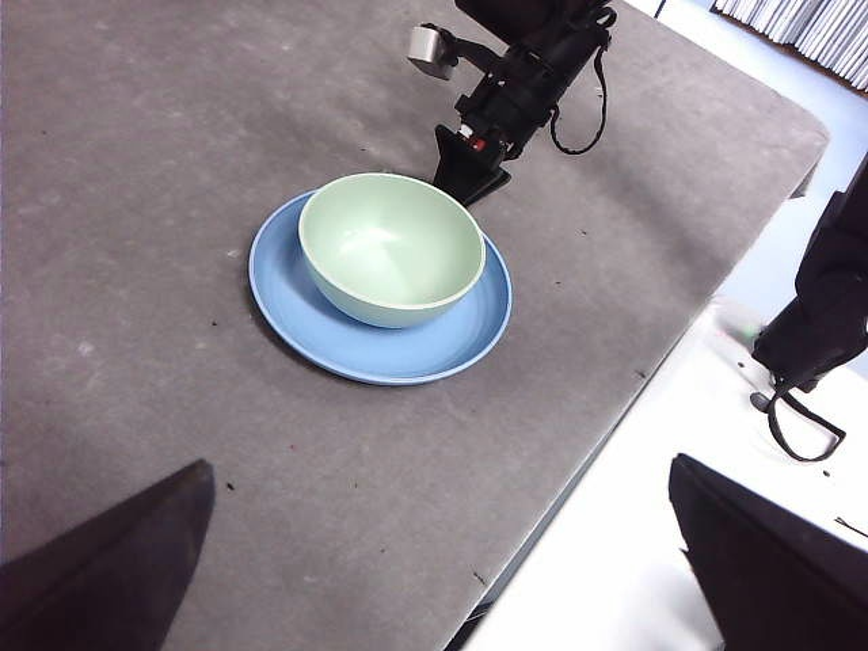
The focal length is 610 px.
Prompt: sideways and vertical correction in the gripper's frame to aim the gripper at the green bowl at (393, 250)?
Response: 4 cm left; 5 cm down

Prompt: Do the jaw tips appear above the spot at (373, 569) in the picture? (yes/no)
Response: Yes

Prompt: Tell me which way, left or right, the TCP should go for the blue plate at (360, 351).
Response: Left

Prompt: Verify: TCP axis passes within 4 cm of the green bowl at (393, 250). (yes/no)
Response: No

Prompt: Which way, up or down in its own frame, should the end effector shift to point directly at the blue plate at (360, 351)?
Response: Down

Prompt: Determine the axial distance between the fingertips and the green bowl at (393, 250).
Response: 39 cm

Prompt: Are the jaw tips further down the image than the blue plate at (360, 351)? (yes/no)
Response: Yes

